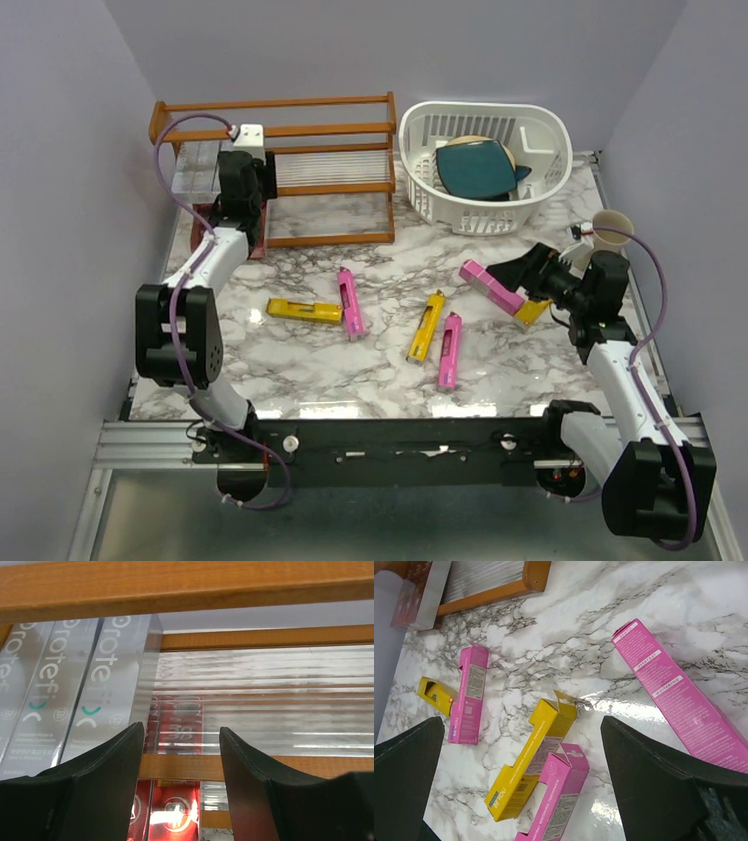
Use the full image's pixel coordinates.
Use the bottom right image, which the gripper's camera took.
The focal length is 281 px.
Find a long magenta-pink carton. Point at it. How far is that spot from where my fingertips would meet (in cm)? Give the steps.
Where the fingertips would meet: pixel (520, 723), depth ≈ 14.9 cm
Long magenta-pink carton: pixel (680, 701), depth ≈ 21.8 cm
Ahead = object depth - fingertip depth = 21.8 - 14.9 = 6.9 cm
Right of the fingertips ≈ 12.2 cm
Down from the fingertips ≈ -0.7 cm
Straight-line distance = √(ahead² + right² + down²) = √(6.9² + 12.2² + (-0.7)²) = 14.0 cm
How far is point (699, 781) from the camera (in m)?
0.063
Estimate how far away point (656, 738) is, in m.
0.261
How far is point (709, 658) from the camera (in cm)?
24.4
